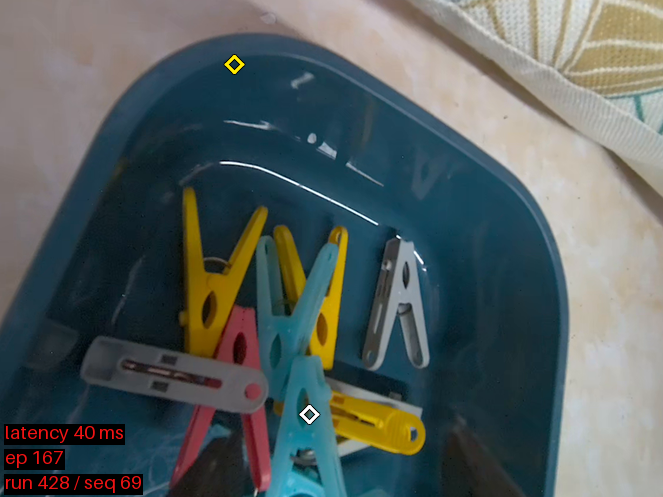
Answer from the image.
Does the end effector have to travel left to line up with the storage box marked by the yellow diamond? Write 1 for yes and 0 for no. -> 1
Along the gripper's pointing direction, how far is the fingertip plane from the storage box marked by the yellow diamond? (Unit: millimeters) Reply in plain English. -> Roughly 44 millimeters.
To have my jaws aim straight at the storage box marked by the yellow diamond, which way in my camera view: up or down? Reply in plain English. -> Move up in the image.
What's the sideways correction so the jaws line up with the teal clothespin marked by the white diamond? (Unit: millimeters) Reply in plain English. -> Close to 11 millimeters left.
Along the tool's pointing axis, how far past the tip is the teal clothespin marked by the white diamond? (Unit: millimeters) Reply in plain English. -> Something like 32 millimeters.
